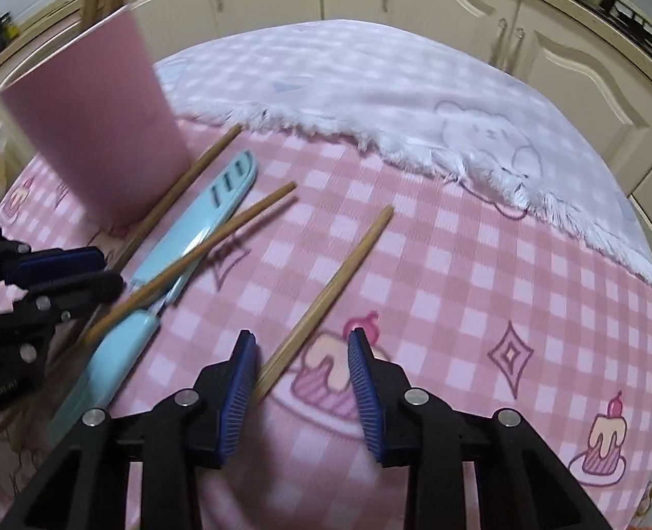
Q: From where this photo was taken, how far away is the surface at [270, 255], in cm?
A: 14.7
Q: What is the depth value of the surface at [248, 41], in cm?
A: 25.6
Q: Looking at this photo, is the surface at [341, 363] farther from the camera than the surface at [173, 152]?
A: no
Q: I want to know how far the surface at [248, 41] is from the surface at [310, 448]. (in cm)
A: 34.0
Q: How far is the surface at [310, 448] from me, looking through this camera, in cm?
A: 10.9
